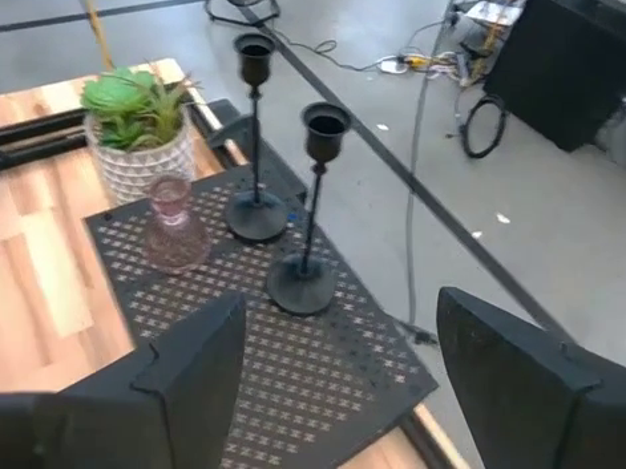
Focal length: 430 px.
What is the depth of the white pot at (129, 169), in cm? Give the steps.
Physical size ≈ 12.0 cm
Edge pixels: (96, 160), (192, 151)
Size in pixels = sqrt((192 - 96)^2 + (160 - 151)^2) = 96 px
Distance from the camera = focal length * physical size / size in pixels = 430 * 12.0 / 96 = 53.8 cm
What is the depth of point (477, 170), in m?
2.115
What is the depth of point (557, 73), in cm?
212.7
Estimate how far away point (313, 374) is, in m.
0.382
